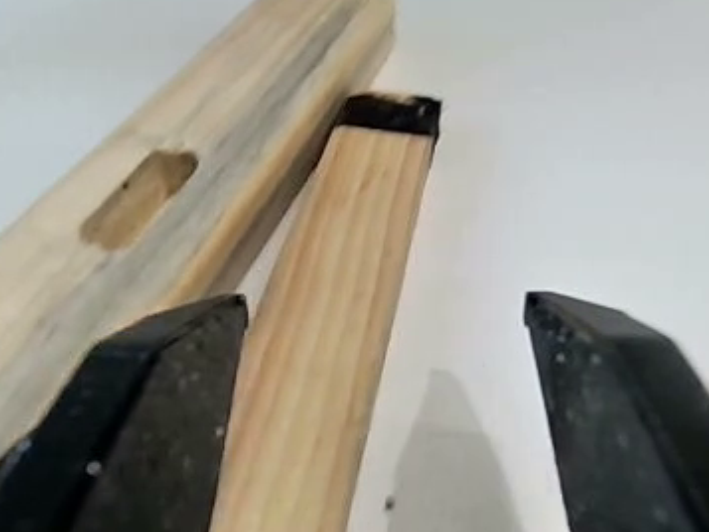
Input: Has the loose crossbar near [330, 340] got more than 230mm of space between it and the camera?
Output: no
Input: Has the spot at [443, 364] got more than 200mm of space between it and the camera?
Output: no
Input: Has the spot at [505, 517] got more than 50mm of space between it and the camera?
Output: yes
